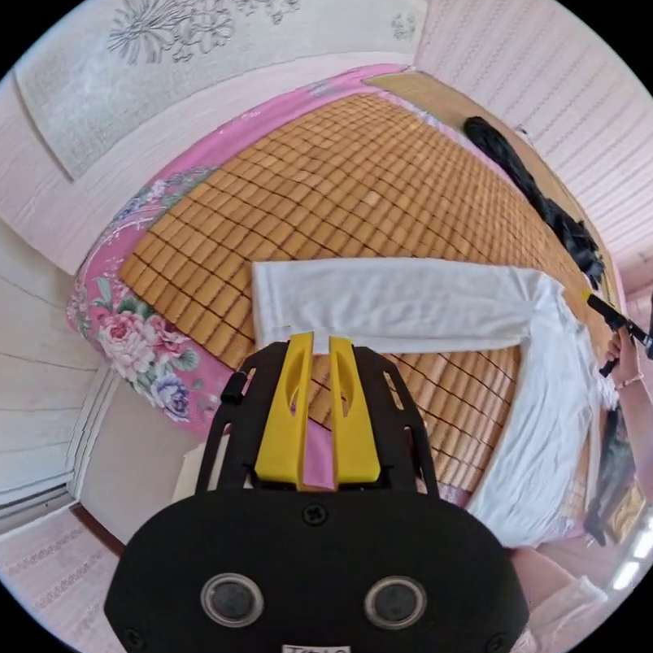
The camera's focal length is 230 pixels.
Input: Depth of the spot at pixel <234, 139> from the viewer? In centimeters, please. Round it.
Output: 36
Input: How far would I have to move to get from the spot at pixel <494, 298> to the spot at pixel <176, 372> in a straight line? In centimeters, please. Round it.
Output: 54
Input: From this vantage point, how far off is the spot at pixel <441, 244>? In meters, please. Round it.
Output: 0.38
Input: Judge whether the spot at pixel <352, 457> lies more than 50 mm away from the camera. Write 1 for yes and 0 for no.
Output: 1
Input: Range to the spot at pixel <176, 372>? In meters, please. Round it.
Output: 0.26
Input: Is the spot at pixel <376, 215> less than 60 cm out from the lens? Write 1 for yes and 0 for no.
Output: 1
